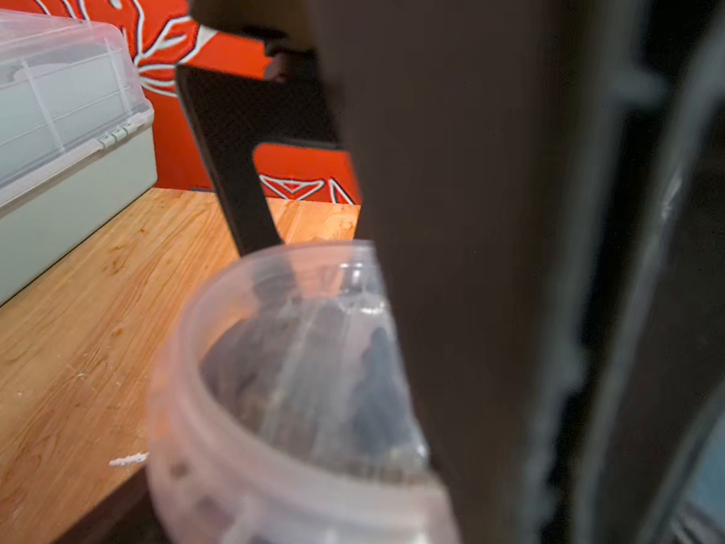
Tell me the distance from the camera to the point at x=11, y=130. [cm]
42.1
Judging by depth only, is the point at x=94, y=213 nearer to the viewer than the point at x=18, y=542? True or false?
False
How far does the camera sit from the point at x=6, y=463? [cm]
34.6
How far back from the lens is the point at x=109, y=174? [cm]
55.1
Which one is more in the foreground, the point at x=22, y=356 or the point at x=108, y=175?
point at x=22, y=356
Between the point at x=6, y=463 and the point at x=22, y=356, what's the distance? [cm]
10.5
